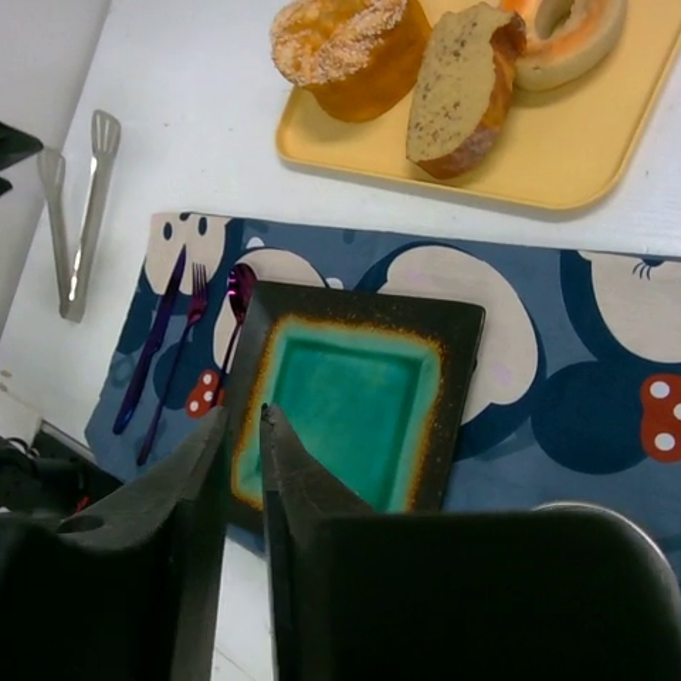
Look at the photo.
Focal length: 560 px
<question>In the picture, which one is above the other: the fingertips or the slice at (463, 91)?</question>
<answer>the slice at (463, 91)</answer>
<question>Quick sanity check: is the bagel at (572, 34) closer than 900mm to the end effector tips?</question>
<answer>yes</answer>
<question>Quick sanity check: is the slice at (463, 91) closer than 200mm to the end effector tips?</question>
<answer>no</answer>
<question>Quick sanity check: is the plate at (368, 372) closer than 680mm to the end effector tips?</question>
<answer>yes</answer>
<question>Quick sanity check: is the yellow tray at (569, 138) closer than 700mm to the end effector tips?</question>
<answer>yes</answer>
